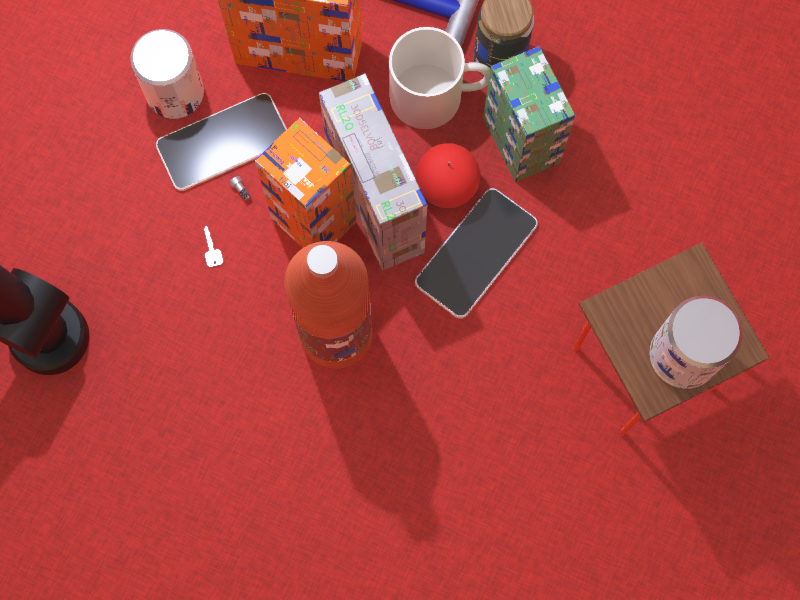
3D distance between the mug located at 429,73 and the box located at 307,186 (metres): 0.33
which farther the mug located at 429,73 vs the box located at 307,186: mug
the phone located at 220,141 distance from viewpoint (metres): 1.71
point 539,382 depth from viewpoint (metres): 1.64
